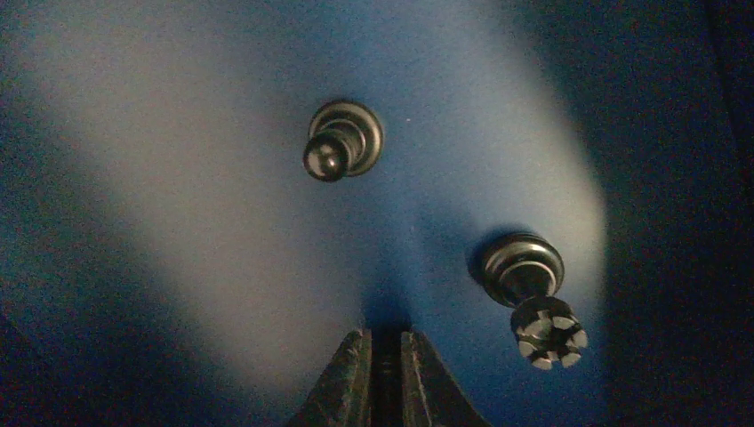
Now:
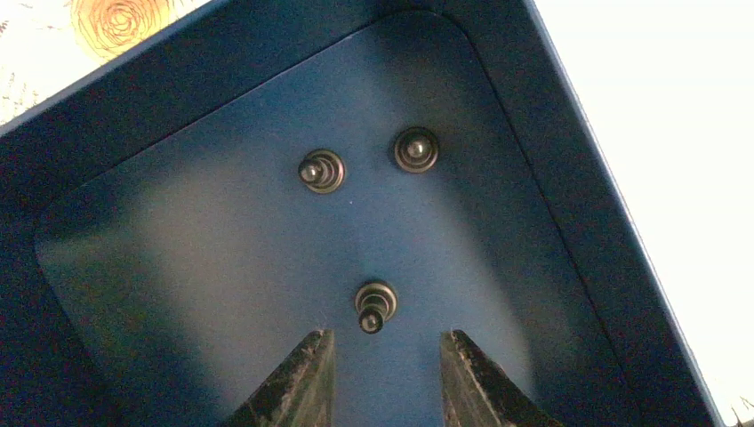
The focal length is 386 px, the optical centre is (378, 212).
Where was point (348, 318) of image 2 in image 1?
[303, 174]
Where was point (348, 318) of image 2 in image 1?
[303, 175]
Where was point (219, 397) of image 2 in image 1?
[127, 295]
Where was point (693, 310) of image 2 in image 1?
out of view
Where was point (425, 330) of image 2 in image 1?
[432, 193]
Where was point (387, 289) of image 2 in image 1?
[366, 120]
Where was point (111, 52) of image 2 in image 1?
out of view
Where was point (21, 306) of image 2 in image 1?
out of view
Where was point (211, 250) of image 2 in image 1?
[60, 60]
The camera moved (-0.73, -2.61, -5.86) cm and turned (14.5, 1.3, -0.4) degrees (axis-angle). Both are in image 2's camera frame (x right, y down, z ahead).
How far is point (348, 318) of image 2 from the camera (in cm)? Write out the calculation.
Match in image 1: (303, 174)
Lens distortion: small
With the camera's turn undone = (303, 174) rotated by (-14.5, -1.3, 0.4) degrees = (293, 272)
Parallax in x = 293 - 348 = -55 px
Pixels from centre = 293 - 378 = -85 px
Depth = (focal length * move right - pixels from centre * move ahead) / parallax = (386 * (-0.73) - (-85) * (-5.86)) / (-55) = (-281.78 - 498.1) / (-55) = -779.88 / (-55) = 14.2 cm
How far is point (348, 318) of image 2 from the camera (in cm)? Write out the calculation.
Match in image 1: (303, 175)
Lens distortion: small
With the camera's turn undone = (303, 175) rotated by (-14.5, -1.3, 0.4) degrees = (293, 273)
Parallax in x = 293 - 348 = -55 px
Pixels from centre = 293 - 378 = -85 px
Depth = (focal length * move right - pixels from centre * move ahead) / parallax = (386 * (-0.73) - (-85) * (-5.86)) / (-55) = (-281.78 - 498.1) / (-55) = -779.88 / (-55) = 14.2 cm
